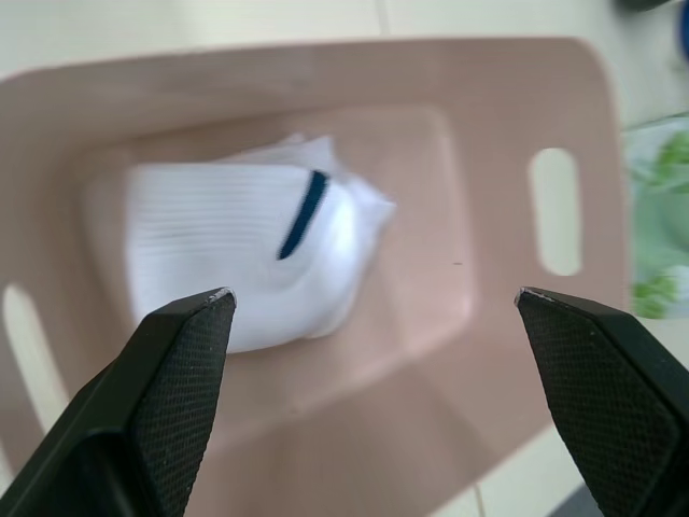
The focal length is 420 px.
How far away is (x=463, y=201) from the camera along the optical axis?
260 millimetres

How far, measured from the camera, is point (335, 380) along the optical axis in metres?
0.234

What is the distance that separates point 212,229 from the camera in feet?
0.549

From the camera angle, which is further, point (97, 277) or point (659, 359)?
point (97, 277)

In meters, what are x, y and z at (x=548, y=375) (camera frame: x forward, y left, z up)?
(0.090, -0.045, -0.026)

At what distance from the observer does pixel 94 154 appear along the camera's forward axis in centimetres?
16.7

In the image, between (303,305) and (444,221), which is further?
(444,221)

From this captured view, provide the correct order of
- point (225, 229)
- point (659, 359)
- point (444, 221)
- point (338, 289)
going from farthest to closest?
point (444, 221) > point (338, 289) > point (225, 229) > point (659, 359)

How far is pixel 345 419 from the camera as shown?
211 millimetres

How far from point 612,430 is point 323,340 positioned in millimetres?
171

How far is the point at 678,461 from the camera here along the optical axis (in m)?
0.056

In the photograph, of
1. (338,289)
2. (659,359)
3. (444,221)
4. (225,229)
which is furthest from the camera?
(444,221)

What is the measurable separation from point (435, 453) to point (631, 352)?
0.132m

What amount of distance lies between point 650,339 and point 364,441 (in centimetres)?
14.9

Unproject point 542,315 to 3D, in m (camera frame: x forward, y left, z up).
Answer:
(0.092, -0.044, -0.013)

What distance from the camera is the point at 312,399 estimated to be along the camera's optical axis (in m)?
0.225

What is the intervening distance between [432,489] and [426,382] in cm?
7.2

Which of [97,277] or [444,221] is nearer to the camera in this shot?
[97,277]

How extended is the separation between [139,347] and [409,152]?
0.664 ft

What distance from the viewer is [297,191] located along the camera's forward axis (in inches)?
7.17

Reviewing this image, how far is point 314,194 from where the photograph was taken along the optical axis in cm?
18.6

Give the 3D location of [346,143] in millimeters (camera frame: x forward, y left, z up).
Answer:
(221, -2, 60)

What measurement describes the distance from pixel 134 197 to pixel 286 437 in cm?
13.1
